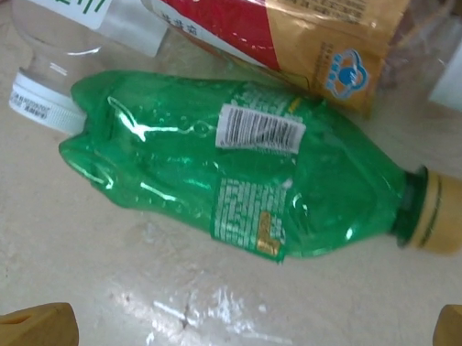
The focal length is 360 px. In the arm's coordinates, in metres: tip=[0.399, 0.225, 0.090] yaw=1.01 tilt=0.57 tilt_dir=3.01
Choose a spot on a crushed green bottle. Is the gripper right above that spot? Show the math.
Crushed green bottle: at (246, 180)
Spot straight below the gripper: (298, 271)
Gap right in the image ~ -0.016 m
Gap up in the image ~ 0.040 m
Image right, in the arm's axes = (cos(yaw), sin(yaw)) = (cos(1.01), sin(1.01)) = (0.532, 0.847)
Image up, in the arm's axes = (-sin(yaw), cos(yaw)) = (-0.847, 0.532)
Move = gap right * image right + gap up * image up = -0.016 * (0.532, 0.847) + 0.040 * (-0.847, 0.532) = (-0.042, 0.008) m
New position = tip + move = (0.399, 0.225) + (-0.042, 0.008) = (0.357, 0.233) m
Length of the move = sqrt((-0.042)**2 + 0.008**2) = 0.043 m
Lined up (within 0.02 m)? 0.043 >= 0.02, so no
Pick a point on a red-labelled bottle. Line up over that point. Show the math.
Red-labelled bottle: at (301, 20)
Spot straight below the gripper: (298, 271)
Gap right in the image ~ 0.009 m
Gap up in the image ~ 0.089 m
Image right, in the arm's axes = (cos(yaw), sin(yaw)) = (cos(1.01), sin(1.01)) = (0.532, 0.847)
Image up, in the arm's axes = (-sin(yaw), cos(yaw)) = (-0.847, 0.532)
Move = gap right * image right + gap up * image up = 0.009 * (0.532, 0.847) + 0.089 * (-0.847, 0.532) = (-0.071, 0.055) m
New position = tip + move = (0.399, 0.225) + (-0.071, 0.055) = (0.328, 0.280) m
Length of the move = sqrt((-0.071)**2 + 0.055**2) = 0.090 m
Lined up before moving (within 0.02 m)? 0.090 >= 0.02, so no
